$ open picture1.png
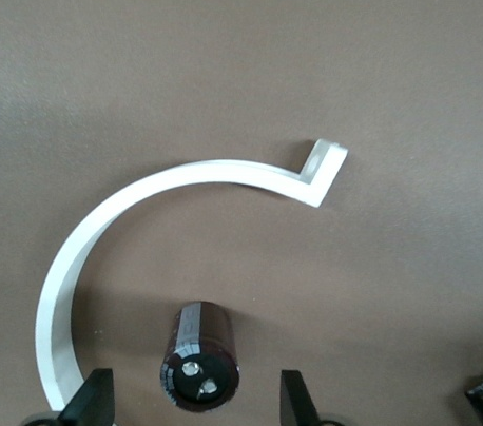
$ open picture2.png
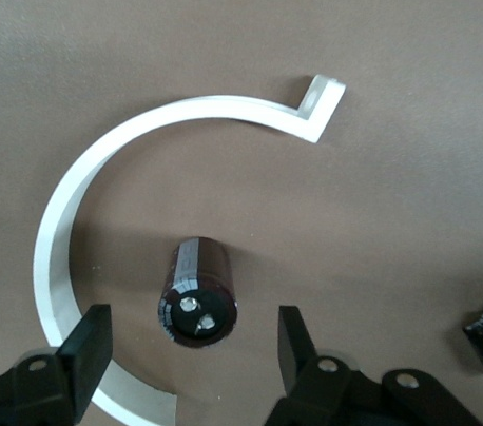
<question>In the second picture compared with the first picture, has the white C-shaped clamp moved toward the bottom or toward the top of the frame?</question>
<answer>toward the top</answer>
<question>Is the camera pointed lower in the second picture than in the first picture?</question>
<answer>yes</answer>
